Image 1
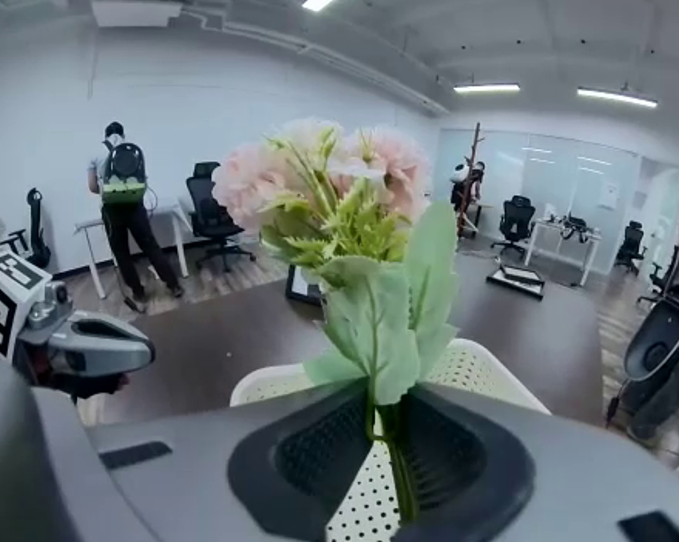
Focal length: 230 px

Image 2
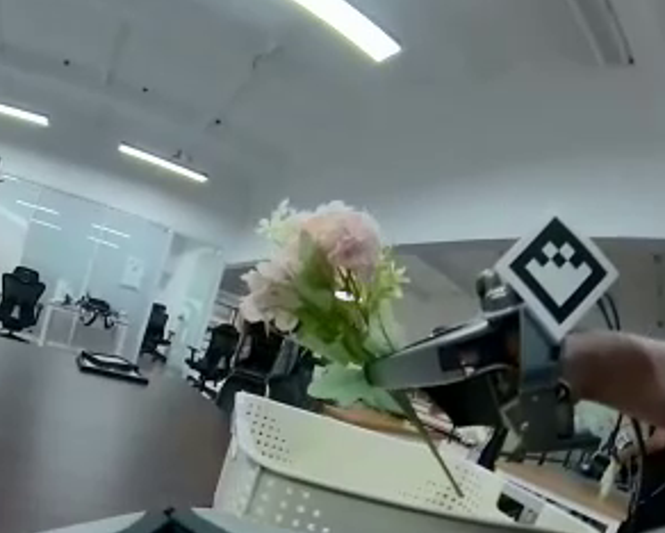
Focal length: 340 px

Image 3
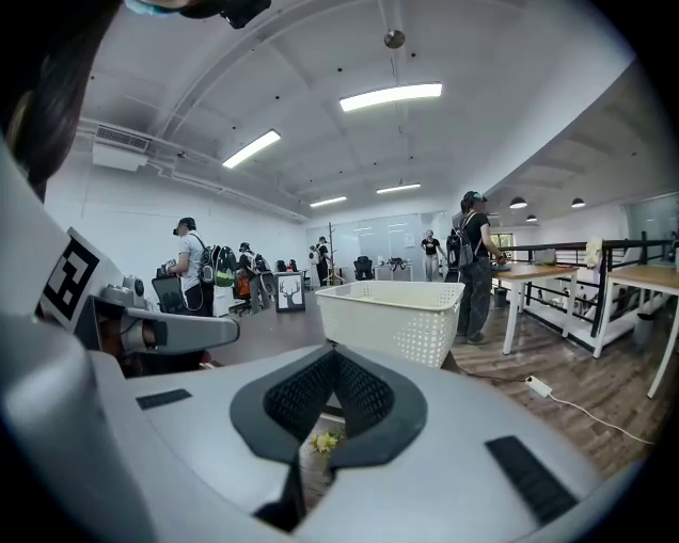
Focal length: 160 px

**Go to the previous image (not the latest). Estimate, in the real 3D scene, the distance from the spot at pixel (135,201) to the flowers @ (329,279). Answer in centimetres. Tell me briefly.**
I get 530.2cm.

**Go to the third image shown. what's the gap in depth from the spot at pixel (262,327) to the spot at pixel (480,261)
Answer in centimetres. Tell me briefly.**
68.1cm behind.

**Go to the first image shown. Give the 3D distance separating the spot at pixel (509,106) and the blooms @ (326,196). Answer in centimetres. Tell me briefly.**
Just about 571.7cm.

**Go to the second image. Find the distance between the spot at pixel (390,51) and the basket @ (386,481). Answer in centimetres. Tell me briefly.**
Close to 235.4cm.

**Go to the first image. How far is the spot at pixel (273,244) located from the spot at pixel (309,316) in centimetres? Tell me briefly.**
Roughly 44.3cm.

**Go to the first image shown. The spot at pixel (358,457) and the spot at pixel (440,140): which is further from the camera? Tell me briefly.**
That's the spot at pixel (440,140).

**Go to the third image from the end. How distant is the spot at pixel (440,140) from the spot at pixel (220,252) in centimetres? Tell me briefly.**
Around 518.7cm.

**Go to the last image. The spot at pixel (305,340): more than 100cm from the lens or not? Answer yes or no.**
no

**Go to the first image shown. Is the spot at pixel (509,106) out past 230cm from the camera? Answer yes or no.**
yes

